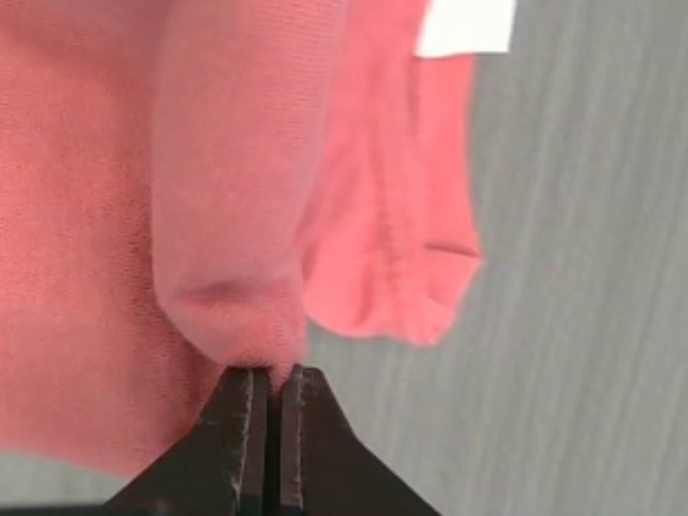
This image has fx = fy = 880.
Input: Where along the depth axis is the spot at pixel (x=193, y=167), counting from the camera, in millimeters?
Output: 122 mm
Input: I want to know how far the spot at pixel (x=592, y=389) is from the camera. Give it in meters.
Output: 0.39 m
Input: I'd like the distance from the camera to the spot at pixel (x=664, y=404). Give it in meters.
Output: 0.42 m
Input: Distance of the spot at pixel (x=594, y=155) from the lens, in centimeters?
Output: 36 cm
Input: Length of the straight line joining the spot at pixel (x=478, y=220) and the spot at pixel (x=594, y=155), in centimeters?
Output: 6 cm
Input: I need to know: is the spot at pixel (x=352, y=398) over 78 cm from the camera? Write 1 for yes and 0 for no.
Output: 0
